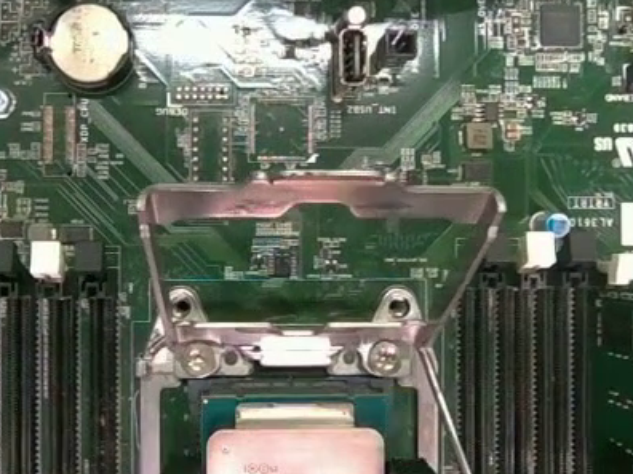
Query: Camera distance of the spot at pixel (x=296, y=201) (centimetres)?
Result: 16.1
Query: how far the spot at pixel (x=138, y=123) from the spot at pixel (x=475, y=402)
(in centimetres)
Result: 11.3
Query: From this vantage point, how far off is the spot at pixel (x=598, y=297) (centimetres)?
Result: 16.4
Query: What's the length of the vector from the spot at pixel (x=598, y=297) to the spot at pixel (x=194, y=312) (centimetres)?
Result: 10.2
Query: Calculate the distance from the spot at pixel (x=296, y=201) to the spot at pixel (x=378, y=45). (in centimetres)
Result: 4.6
